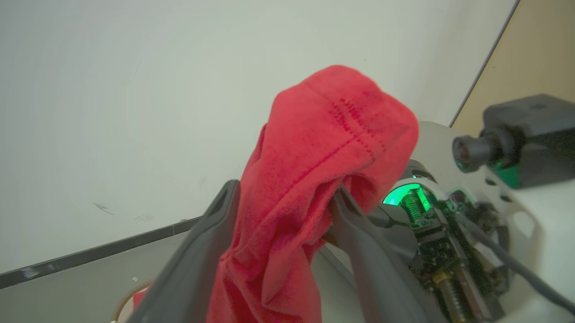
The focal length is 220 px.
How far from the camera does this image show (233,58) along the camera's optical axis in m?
0.538

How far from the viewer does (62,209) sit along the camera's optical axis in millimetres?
487

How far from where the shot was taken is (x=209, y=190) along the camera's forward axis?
27.63 inches

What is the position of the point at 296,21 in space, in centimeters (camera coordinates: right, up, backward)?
(2.5, 35.6, -57.6)

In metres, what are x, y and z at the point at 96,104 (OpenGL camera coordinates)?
(-0.384, 0.105, -0.432)

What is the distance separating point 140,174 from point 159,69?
0.883 ft

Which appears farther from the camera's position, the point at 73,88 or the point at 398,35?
the point at 398,35

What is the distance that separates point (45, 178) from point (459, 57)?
68.58 inches

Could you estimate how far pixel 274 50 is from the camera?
58.4 cm

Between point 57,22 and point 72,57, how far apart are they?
58mm

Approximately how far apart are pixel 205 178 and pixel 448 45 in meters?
1.271

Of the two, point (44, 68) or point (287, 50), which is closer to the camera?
point (44, 68)

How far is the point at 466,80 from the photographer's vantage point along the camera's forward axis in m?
1.352

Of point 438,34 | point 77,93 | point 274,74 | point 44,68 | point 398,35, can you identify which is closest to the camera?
point 44,68

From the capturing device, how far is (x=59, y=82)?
384 mm

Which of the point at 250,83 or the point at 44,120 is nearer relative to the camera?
the point at 44,120

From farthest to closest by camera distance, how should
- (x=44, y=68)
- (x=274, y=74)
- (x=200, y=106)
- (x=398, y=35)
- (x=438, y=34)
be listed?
(x=438, y=34), (x=398, y=35), (x=274, y=74), (x=200, y=106), (x=44, y=68)

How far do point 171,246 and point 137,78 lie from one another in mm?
503

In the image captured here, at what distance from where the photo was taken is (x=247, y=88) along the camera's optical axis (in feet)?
1.964

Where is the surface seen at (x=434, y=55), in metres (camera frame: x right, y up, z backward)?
(0.700, 0.478, -1.027)

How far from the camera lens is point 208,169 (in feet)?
2.170

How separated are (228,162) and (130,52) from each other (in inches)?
14.61

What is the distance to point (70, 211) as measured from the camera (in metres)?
0.499
